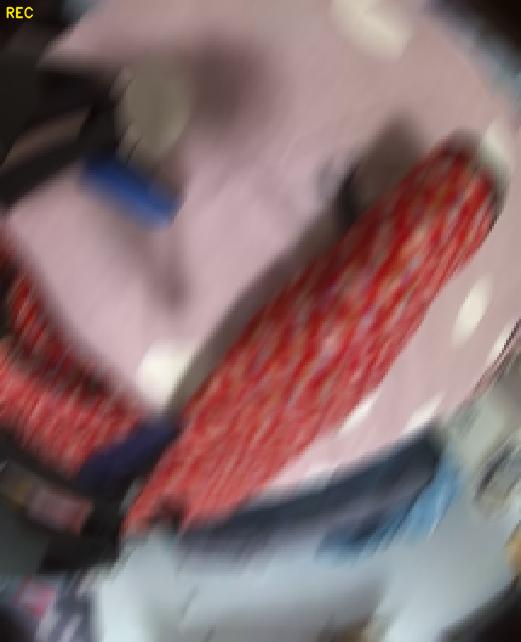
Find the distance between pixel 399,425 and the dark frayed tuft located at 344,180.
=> 14.1 inches.
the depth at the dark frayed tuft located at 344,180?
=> 5.7 inches.
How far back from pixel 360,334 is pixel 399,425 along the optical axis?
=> 7.1 inches.
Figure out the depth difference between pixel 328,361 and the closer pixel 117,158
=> 3.4 inches.
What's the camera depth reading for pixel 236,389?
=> 6.5 inches.
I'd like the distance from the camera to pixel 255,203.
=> 5.9 inches.
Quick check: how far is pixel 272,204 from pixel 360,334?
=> 3.9 inches.
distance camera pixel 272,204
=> 6.0 inches.
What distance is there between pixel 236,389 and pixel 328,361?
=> 2.5 inches.
